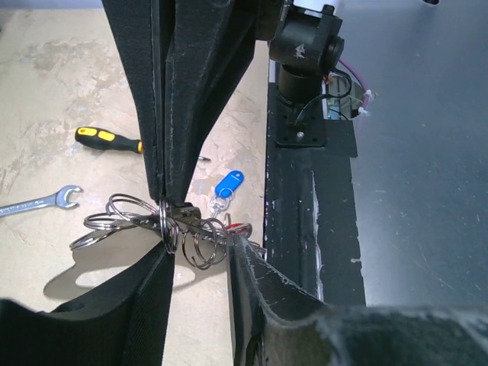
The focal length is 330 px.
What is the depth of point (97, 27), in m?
0.635
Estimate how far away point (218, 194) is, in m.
0.436
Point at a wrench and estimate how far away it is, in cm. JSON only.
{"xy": [56, 200], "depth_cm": 44.1}
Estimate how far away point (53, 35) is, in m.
0.631
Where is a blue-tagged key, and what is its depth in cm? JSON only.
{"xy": [225, 188], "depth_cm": 43.7}
